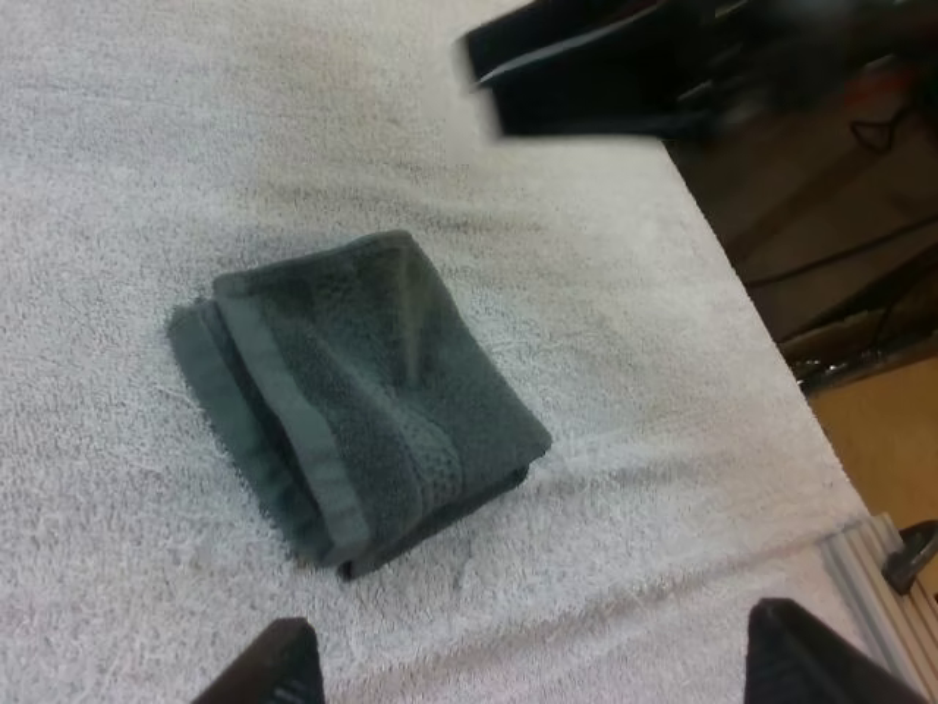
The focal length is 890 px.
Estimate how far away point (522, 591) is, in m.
0.363
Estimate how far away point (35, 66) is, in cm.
34.4
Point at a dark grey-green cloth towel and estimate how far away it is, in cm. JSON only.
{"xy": [337, 370], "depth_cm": 33.8}
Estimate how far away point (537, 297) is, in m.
0.456
